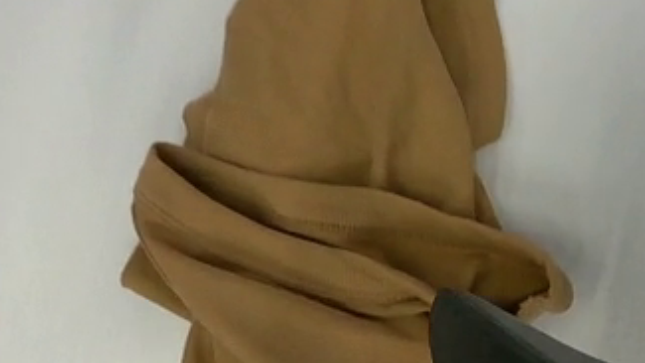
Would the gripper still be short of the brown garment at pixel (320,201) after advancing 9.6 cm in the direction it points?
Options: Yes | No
Yes
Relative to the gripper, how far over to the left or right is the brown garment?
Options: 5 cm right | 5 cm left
5 cm right
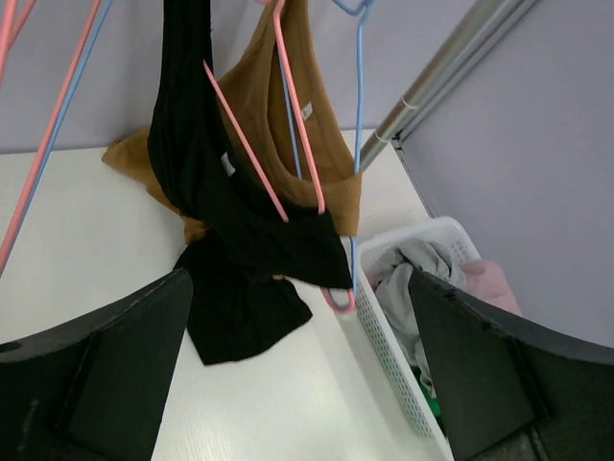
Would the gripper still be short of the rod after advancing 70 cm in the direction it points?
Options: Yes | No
No
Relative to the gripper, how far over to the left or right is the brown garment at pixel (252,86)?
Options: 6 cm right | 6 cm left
6 cm left
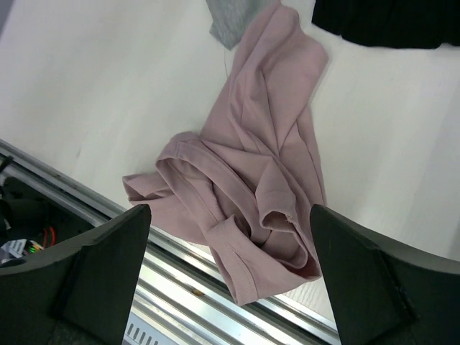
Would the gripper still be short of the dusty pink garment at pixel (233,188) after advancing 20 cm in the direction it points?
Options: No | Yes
No
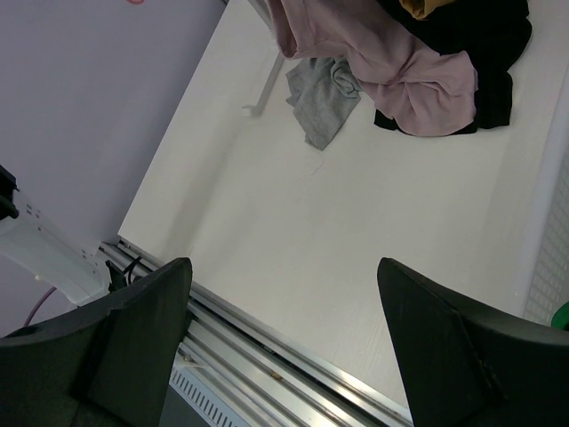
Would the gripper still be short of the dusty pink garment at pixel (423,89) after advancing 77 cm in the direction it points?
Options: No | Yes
No
